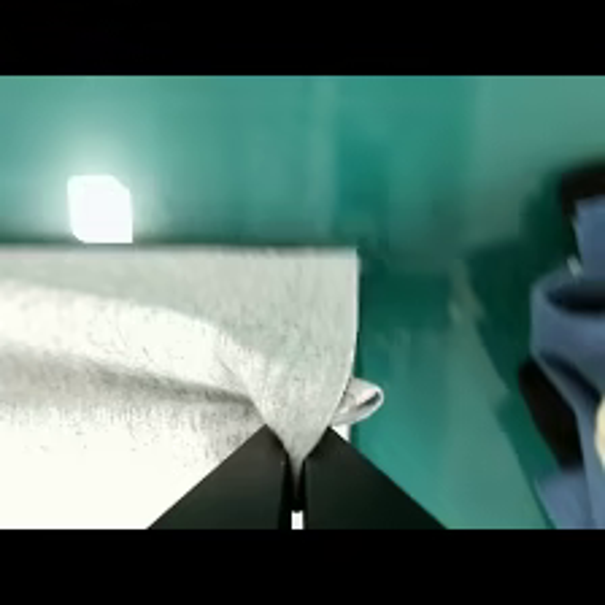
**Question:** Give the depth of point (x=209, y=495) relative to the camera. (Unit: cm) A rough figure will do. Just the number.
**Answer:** 12

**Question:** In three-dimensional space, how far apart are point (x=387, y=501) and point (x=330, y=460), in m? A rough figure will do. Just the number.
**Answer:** 0.02

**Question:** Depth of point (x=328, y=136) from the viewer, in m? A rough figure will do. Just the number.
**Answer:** 0.21

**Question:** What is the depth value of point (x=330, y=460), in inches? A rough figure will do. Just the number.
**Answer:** 5

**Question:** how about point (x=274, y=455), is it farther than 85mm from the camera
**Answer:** yes

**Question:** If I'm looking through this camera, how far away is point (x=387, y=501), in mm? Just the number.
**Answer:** 112

